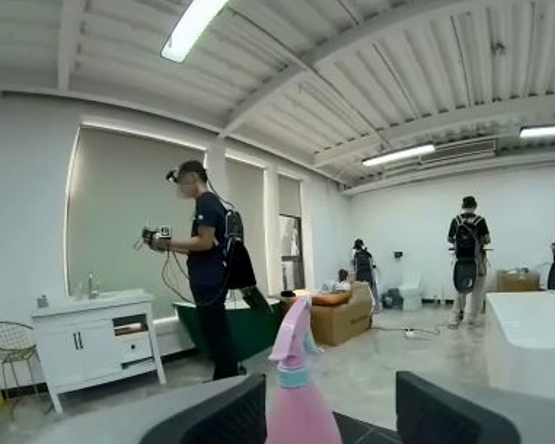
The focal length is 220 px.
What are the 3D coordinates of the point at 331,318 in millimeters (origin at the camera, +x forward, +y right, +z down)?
(2224, 573, 1063)

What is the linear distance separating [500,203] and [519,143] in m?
1.183

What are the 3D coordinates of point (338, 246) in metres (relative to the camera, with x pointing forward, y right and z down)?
(4.524, 1.285, 0.506)

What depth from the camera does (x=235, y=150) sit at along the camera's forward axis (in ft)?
10.789

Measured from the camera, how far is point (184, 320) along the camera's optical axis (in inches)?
81.64

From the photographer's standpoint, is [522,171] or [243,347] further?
[522,171]

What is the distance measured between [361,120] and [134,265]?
3.117 meters

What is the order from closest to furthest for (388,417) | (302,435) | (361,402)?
(302,435)
(388,417)
(361,402)

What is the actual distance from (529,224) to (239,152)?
4.970 meters

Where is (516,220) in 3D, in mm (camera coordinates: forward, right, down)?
(2467, 4058, -261)

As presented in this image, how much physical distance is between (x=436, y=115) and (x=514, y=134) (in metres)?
1.320

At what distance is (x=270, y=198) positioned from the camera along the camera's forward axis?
11.915ft

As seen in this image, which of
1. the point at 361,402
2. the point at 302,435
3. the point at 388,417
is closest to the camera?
the point at 302,435

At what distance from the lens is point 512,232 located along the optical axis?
8.208 ft

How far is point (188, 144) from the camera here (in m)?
2.927

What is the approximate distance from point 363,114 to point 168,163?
2.567 metres

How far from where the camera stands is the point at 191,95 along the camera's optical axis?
98.71 inches

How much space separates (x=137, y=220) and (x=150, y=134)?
3.339ft

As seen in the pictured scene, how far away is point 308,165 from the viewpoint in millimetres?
3979

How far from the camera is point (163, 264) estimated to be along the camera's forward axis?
252.3cm

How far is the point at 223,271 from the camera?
1481 millimetres

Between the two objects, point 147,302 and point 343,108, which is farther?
point 343,108

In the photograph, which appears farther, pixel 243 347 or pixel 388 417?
pixel 243 347
